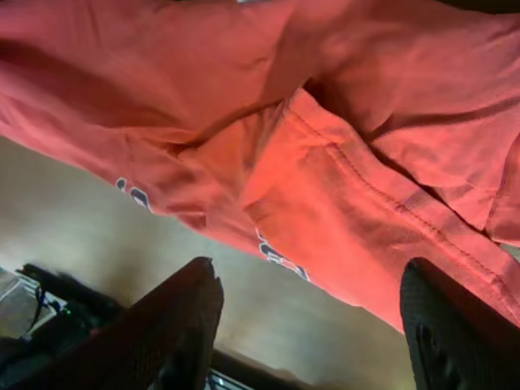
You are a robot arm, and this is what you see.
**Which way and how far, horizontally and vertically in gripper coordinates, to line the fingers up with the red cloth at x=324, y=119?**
It's 0.6 cm to the right and 2.7 cm up in the gripper's frame.

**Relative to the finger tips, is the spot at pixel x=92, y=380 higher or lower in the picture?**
In the picture, the spot at pixel x=92, y=380 appears lower than the finger tips.

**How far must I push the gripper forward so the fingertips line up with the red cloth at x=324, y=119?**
Close to 9.5 cm.

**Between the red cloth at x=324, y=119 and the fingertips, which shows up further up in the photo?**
In the photo, the red cloth at x=324, y=119 appears further up.

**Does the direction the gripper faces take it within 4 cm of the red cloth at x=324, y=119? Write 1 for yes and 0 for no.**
1

